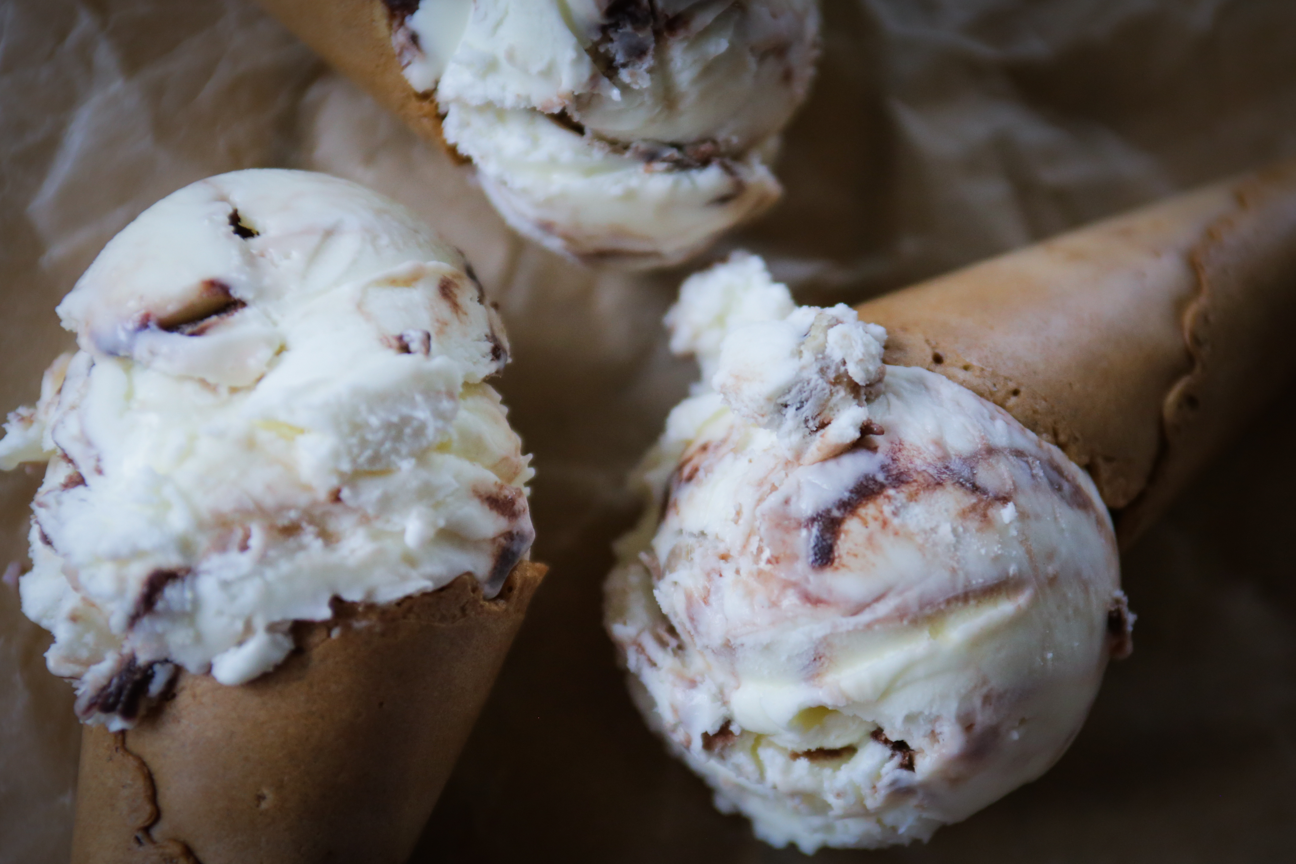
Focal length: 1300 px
1. Which of point (1055, 281) and point (829, 488) is the camera farther from?
point (1055, 281)
2. If I'm looking through this camera, how far away is the scoop of ice cream at (856, 578)? A rough figure will do.
about 15cm
3. How much distance separates the camera from point (1169, 241)? A rough figure will do.
about 20cm
